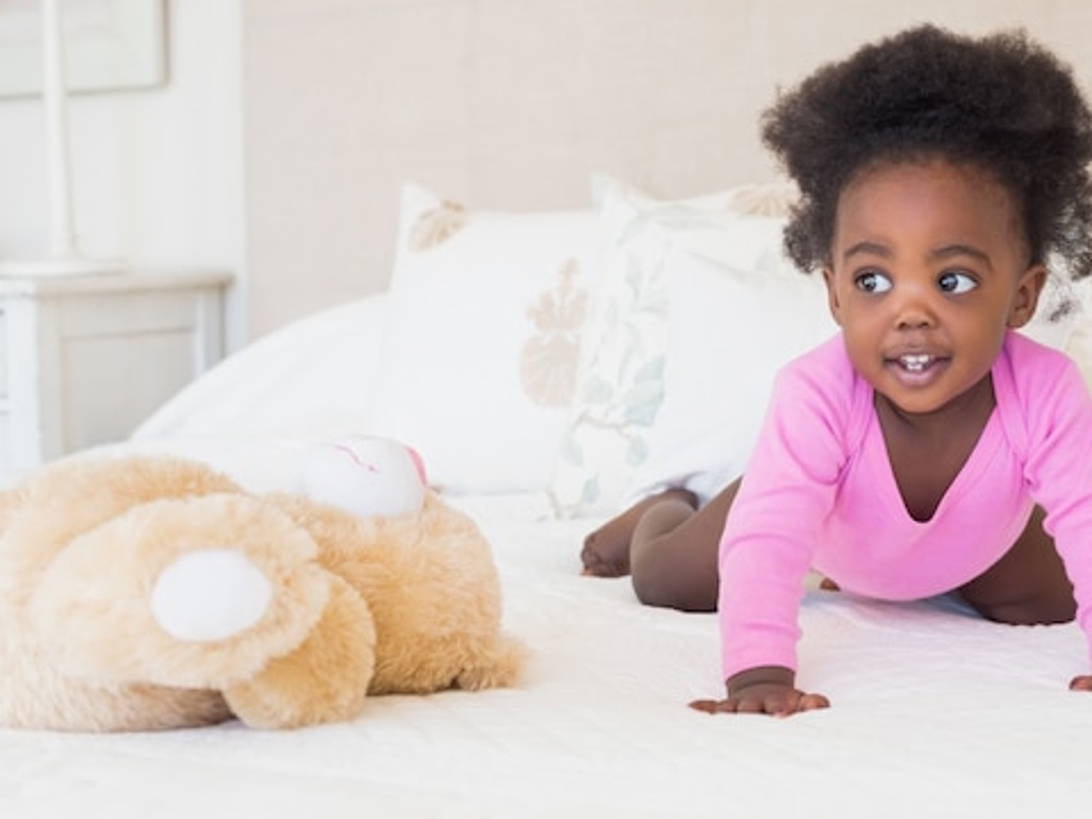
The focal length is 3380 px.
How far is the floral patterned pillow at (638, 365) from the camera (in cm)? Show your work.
Edges: (609, 174), (561, 518)
Real size ≈ 24.3 cm
Size in the image = √((609 − 561)² + (518 − 174)²) = 347 px
Depth = focal length × real size / size in the image = 3380 × 24.3 / 347 = 236.7 cm
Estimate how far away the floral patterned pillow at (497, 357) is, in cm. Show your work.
Edges: (501, 212), (458, 494)
Real size ≈ 21.2 cm
Size in the image = √((501 − 458)² + (494 − 212)²) = 285 px
Depth = focal length × real size / size in the image = 3380 × 21.2 / 285 = 251.4 cm
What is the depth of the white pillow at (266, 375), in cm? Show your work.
Edges: (134, 431), (367, 428)
Real size ≈ 19.1 cm
Size in the image = √((367 − 134)² + (431 − 428)²) = 233 px
Depth = focal length × real size / size in the image = 3380 × 19.1 / 233 = 277.1 cm
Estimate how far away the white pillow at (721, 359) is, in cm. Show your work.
Edges: (745, 270), (704, 502)
Real size ≈ 15.4 cm
Size in the image = √((745 − 704)² + (502 − 270)²) = 236 px
Depth = focal length × real size / size in the image = 3380 × 15.4 / 236 = 220.6 cm
